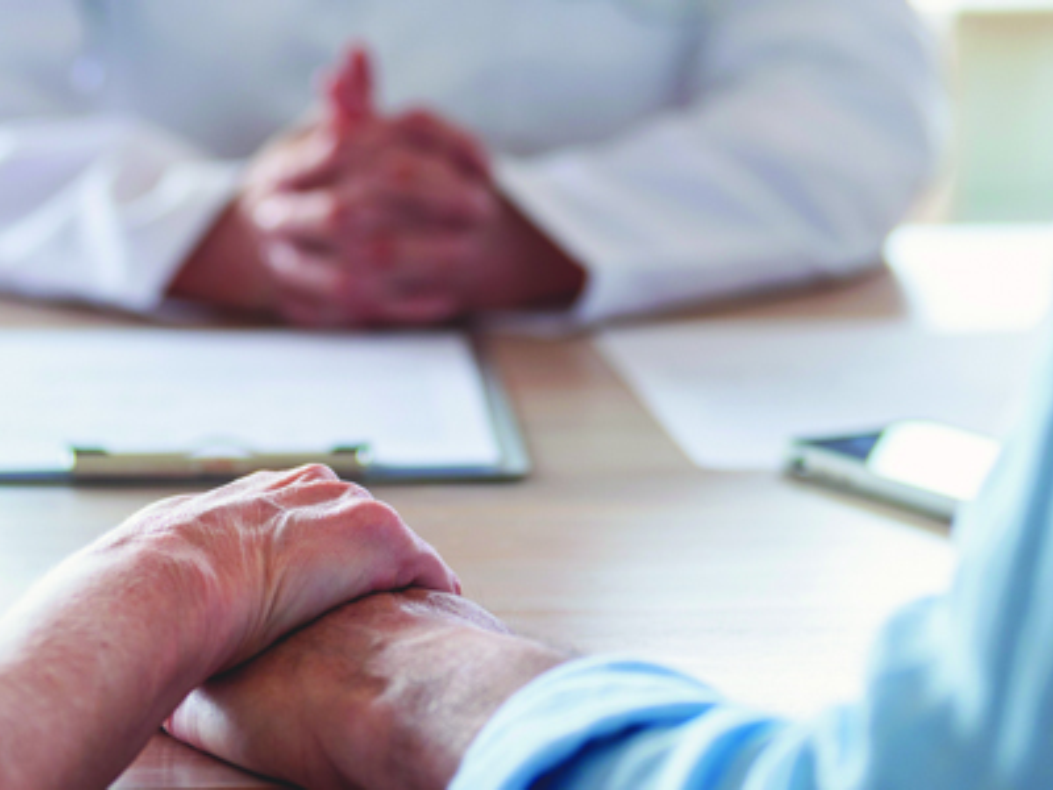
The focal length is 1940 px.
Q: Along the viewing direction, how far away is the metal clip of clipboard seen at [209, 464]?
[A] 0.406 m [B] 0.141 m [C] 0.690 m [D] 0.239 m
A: C
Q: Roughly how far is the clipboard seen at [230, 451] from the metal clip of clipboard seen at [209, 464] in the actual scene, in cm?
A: 1.0 cm
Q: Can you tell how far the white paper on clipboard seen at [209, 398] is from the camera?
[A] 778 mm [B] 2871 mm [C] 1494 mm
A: A
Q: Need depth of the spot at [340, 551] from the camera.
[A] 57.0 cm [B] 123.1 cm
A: A
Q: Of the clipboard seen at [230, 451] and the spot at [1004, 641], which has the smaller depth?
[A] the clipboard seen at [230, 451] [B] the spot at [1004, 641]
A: B
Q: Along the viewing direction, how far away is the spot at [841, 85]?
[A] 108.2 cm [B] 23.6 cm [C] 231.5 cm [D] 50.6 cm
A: A
